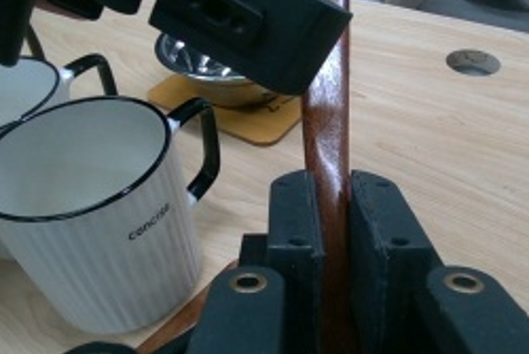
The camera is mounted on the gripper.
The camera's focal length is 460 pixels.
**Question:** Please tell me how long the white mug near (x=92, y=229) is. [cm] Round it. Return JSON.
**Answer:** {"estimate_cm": 12}

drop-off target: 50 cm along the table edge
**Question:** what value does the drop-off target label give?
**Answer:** the label says 50 cm.

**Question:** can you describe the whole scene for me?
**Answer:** black gripper jaws are closed around a glossy brown wooden piece above a light wood-grain table. to the left are white ribbed mugs with black rims and handles, and behind them a shiny metal bowl sits on a yellowish-brown mat. there's also a round metal fitting set into the tabletop toward the upper right.

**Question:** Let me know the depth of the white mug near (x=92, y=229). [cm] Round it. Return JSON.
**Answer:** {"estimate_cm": 19}

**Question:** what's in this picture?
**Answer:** a black gripper is holding a shiny brown wooden handle over a light wood table, with white mugs and a metal bowl nearby.

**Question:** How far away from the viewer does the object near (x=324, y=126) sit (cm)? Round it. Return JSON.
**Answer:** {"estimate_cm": 10}

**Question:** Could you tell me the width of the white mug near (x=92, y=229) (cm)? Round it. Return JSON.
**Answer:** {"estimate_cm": 9}

